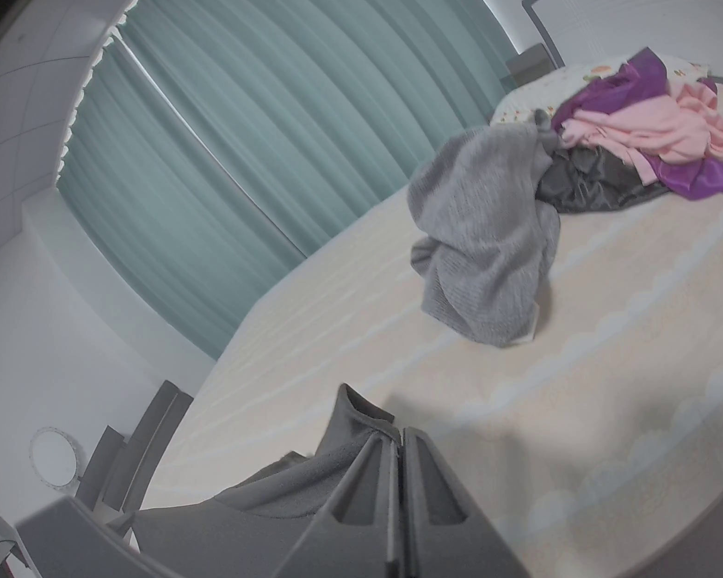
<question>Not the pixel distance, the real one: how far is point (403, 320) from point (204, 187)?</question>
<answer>roughly 1793 mm</answer>
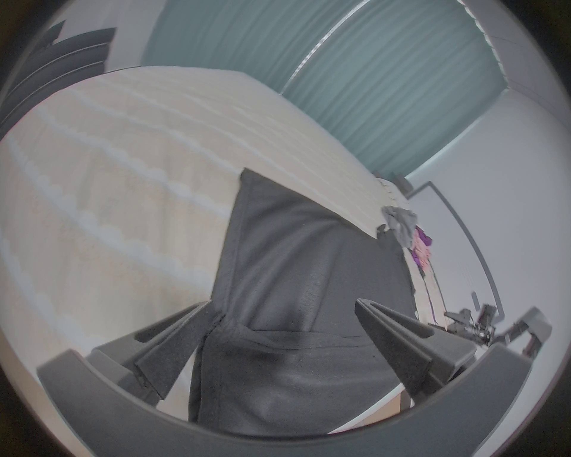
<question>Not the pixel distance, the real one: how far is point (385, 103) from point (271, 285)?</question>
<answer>roughly 1855 mm</answer>
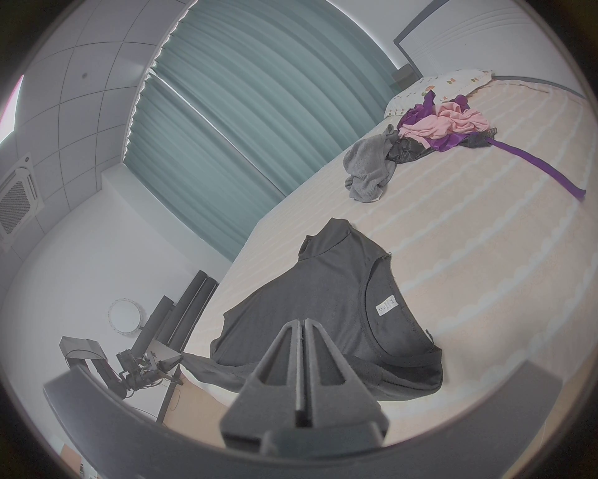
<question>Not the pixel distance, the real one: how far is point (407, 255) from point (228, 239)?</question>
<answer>roughly 2596 mm</answer>
